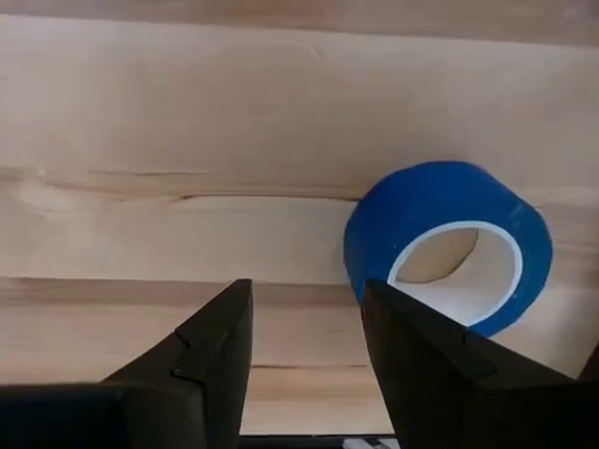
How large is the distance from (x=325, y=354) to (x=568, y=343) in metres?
0.11

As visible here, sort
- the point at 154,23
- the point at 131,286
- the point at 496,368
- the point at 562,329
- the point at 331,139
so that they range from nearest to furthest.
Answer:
the point at 496,368, the point at 154,23, the point at 331,139, the point at 131,286, the point at 562,329

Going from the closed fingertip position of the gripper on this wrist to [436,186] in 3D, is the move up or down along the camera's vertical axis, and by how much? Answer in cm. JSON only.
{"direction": "up", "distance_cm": 3.0}

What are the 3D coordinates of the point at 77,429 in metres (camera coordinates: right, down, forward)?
(-0.020, 0.018, 0.034)

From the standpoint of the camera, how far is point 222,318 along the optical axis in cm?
7.9

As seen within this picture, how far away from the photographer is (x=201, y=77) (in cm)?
11.9

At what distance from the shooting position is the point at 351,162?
136 mm

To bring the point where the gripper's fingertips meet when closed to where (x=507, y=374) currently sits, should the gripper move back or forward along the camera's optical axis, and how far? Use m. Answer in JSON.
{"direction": "back", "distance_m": 0.049}

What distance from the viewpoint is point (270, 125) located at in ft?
0.42

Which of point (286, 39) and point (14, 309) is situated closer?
point (286, 39)

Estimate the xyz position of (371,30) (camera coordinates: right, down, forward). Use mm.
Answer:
(20, -55, 116)

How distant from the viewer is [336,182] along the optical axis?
5.48 inches

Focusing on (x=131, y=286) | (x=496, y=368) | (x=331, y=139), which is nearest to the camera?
(x=496, y=368)

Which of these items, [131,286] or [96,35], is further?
[131,286]

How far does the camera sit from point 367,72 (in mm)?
122

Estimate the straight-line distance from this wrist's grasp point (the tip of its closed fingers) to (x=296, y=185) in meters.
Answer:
0.04

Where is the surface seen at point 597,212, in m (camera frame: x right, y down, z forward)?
(0.109, -0.004, 0.153)

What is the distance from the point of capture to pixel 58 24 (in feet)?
0.35

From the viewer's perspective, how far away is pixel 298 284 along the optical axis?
0.16 m

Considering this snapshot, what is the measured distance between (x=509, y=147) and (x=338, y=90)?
0.06 m

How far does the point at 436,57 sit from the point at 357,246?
0.204 ft

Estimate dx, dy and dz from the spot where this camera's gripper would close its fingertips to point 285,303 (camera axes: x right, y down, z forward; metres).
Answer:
(-0.010, 0.014, 0.056)

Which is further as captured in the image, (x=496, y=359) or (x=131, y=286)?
(x=131, y=286)

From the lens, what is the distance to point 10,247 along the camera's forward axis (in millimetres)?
143

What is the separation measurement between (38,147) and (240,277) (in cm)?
8.3

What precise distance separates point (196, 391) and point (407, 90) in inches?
4.20

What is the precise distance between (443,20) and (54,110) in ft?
0.39
